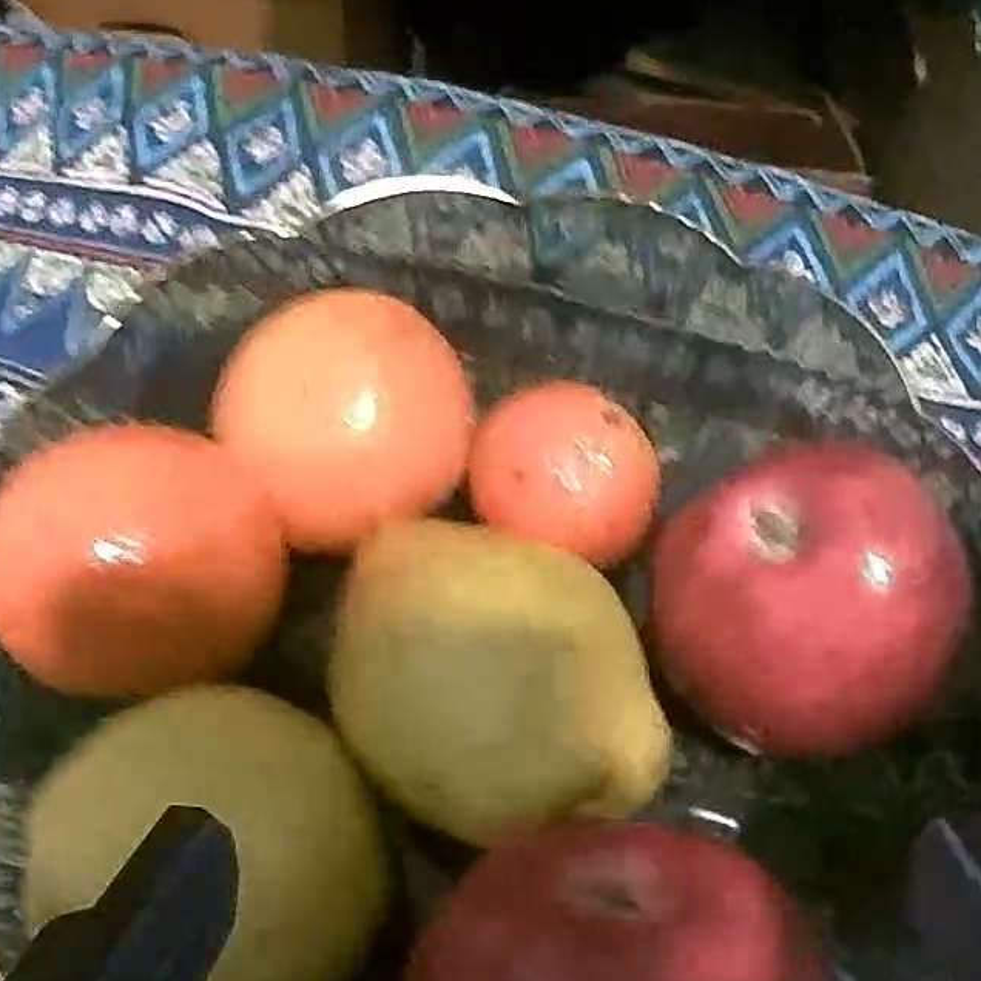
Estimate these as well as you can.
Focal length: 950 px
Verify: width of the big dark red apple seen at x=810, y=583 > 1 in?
yes

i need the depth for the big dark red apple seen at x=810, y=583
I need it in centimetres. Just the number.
17.7

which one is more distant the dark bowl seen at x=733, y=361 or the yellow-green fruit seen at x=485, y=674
dark bowl

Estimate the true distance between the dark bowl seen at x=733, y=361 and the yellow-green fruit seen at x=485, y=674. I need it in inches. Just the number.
5.0

